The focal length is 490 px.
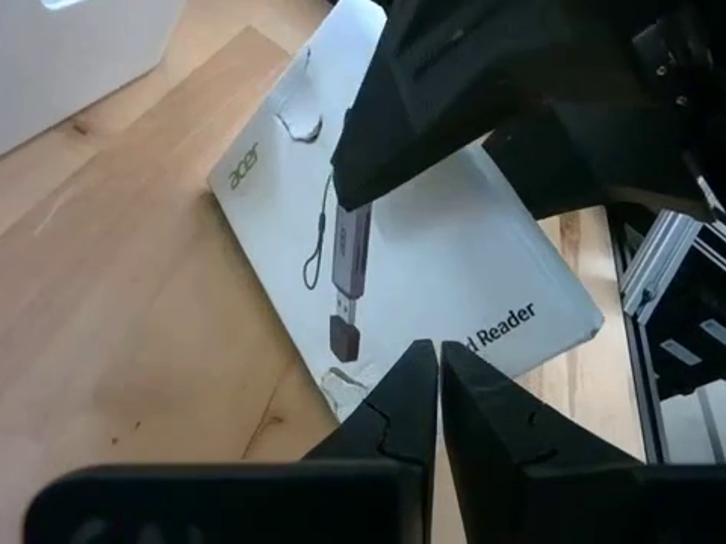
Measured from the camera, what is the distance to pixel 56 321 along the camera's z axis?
15.4 cm

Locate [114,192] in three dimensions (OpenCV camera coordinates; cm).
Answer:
(-9.2, -2.9, 18.7)

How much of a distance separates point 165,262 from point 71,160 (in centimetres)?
5.2

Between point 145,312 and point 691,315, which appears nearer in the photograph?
point 145,312

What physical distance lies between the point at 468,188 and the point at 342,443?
0.08 m

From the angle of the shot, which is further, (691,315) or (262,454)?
(691,315)

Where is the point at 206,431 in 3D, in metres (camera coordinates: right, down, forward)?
(-0.048, 0.049, 0.152)

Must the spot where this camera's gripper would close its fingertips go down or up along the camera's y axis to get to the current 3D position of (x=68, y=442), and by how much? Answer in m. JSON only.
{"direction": "down", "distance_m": 0.026}

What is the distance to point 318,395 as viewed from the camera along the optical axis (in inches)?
6.98

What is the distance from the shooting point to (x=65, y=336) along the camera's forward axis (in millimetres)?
152

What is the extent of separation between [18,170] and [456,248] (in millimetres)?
149

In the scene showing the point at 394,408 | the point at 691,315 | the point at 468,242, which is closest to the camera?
the point at 394,408

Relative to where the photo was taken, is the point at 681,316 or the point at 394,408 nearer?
the point at 394,408

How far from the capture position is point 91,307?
0.523ft

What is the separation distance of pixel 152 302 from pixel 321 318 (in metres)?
0.06

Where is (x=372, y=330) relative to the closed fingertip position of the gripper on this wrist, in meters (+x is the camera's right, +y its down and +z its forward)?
(-0.014, -0.002, 0.042)

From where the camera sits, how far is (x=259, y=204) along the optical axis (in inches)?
6.88

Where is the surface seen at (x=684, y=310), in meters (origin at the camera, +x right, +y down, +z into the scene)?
(0.290, 0.035, 0.420)

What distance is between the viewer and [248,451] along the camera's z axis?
15.5 centimetres

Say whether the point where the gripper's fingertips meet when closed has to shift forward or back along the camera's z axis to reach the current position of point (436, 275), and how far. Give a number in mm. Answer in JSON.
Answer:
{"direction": "forward", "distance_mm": 25}

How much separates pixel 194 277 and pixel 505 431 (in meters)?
0.14

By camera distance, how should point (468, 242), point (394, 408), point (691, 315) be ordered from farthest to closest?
point (691, 315)
point (468, 242)
point (394, 408)

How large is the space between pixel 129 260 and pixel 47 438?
6.3 centimetres

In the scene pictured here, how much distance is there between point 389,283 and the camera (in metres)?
0.15

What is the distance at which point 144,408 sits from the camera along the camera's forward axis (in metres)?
0.15

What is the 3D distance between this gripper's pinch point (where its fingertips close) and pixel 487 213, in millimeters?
40

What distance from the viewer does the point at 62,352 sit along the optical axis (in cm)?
14.9
